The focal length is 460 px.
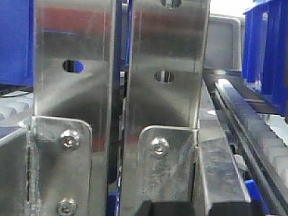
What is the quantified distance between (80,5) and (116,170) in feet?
0.369

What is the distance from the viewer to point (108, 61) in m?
0.289

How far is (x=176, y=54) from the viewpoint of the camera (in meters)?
0.293

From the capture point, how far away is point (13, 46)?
0.703m

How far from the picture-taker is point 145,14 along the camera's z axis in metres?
0.288

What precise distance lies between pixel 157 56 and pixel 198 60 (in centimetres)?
2.7

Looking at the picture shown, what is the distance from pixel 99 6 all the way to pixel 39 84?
0.061 m

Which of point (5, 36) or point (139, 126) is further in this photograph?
point (5, 36)

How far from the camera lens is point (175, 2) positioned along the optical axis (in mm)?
283

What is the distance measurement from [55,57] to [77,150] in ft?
0.200

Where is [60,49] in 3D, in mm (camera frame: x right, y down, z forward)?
(-50, -36, 288)

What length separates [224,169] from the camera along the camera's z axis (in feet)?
0.746

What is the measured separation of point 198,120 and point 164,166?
0.128 ft

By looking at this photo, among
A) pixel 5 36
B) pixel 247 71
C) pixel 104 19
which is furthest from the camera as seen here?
pixel 247 71

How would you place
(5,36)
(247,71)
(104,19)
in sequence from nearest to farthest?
(104,19), (5,36), (247,71)

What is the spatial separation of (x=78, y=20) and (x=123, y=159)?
0.097m

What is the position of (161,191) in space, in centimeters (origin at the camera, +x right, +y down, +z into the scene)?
(1.2, 5.7, 31.4)

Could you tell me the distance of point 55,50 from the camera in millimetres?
288

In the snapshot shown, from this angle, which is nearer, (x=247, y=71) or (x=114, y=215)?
(x=114, y=215)

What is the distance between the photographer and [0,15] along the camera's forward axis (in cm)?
69.2

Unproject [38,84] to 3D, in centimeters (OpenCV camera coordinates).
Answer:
(-6.4, -1.4, 29.2)

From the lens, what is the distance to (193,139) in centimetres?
30.3

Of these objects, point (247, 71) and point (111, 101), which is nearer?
point (111, 101)
